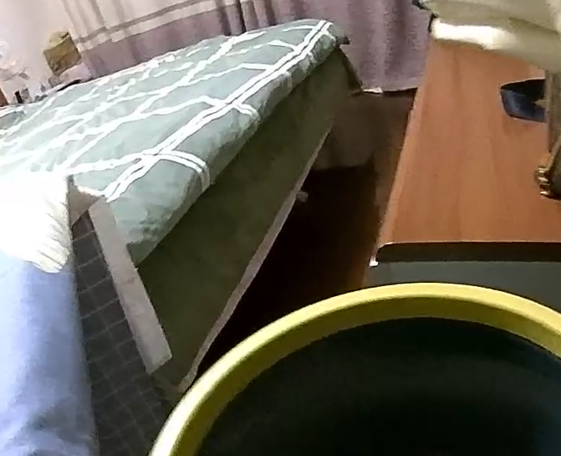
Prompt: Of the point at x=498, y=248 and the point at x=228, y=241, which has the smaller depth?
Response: The point at x=498, y=248.

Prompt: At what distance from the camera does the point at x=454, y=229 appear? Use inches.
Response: 20.9 inches.

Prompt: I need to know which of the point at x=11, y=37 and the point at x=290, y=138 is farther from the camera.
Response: The point at x=11, y=37.

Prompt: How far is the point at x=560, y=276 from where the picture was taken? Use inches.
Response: 17.3 inches.

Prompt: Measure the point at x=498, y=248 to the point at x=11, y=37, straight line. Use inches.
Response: 135.8 inches.

